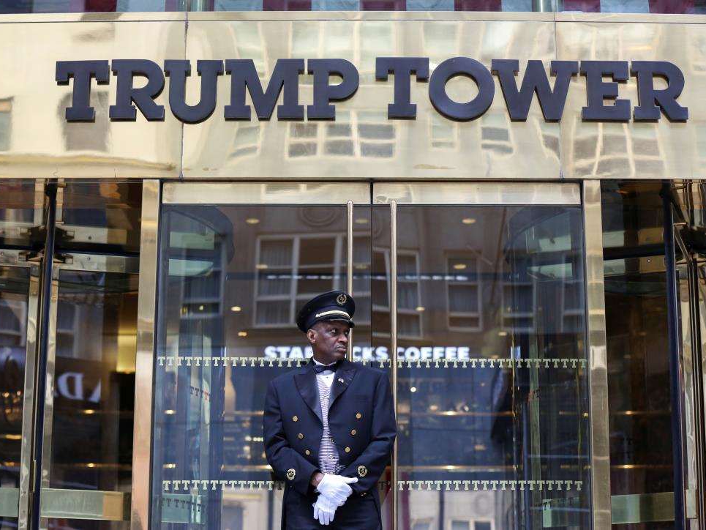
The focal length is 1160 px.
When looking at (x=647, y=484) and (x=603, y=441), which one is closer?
(x=603, y=441)

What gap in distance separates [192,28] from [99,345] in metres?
3.17

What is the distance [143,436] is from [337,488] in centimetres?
162

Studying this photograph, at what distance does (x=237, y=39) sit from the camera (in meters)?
7.40

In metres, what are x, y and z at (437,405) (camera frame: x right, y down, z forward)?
(0.57, 0.95, 7.94)

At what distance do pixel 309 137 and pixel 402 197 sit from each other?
2.28 ft

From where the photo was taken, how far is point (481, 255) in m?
7.69

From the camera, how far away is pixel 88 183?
747 cm

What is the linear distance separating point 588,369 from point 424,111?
1.90 m

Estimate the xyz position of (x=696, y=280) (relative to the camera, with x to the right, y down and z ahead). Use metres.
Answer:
(2.54, 0.11, 8.61)

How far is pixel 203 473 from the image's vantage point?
24.0 feet

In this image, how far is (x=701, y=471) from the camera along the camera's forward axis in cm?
840

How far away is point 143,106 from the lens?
288 inches

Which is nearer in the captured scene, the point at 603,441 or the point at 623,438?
the point at 603,441

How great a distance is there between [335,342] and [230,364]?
4.44 feet

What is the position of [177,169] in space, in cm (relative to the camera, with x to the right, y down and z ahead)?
(-110, -60, 732)

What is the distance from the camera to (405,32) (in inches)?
291

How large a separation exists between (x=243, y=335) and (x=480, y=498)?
1.88 metres

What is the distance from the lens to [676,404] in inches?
328

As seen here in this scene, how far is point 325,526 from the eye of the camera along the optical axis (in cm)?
613
